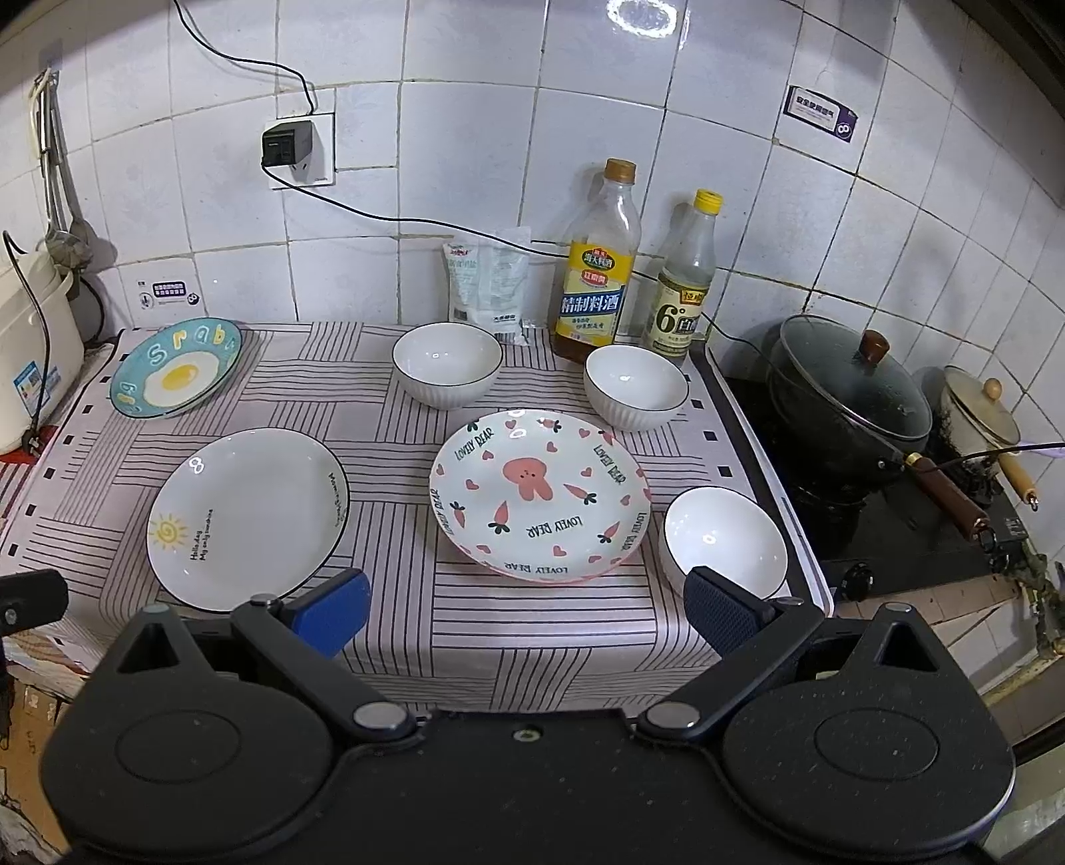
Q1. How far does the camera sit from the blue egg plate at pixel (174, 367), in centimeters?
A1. 53.1

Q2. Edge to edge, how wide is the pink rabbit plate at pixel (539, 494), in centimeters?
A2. 19.9

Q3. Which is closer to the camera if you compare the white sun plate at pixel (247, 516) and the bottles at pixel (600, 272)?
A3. white sun plate

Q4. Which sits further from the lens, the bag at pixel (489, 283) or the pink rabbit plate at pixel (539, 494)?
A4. bag

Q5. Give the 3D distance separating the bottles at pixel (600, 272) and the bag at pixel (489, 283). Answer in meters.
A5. 0.134

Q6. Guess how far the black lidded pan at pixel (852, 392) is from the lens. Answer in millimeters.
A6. 492

